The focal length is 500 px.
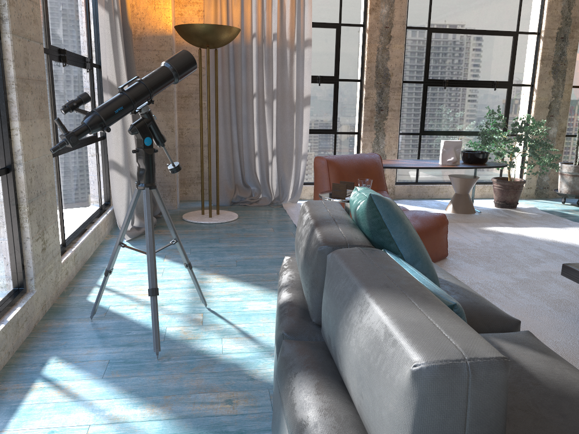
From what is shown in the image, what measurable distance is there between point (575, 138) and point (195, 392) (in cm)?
643

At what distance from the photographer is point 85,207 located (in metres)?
3.91

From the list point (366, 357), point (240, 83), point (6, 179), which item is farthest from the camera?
point (240, 83)

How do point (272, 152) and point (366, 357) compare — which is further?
point (272, 152)

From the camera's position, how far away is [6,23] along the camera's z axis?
2324 millimetres

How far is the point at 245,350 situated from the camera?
2.40 m

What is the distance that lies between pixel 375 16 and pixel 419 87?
1002 mm

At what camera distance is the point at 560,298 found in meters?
3.10

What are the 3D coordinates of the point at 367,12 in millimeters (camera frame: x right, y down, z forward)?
(905, -2385, 5834)

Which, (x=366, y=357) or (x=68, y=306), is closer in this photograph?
(x=366, y=357)

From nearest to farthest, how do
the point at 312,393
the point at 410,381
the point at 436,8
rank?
1. the point at 410,381
2. the point at 312,393
3. the point at 436,8

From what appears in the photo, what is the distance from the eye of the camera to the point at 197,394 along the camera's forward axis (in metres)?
2.03

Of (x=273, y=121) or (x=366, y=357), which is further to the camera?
(x=273, y=121)

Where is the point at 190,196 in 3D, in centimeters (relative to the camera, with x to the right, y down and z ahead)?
(-118, -24, 597)

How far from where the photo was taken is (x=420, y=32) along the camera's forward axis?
6.01m

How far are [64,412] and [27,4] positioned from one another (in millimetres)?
1996

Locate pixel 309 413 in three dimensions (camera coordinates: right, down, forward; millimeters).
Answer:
(53, 518, 1317)

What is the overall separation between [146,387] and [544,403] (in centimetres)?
148

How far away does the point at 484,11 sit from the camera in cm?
606

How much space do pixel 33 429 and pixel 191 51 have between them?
4630 mm

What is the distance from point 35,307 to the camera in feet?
8.54

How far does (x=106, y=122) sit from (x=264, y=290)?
1455mm

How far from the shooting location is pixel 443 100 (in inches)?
245
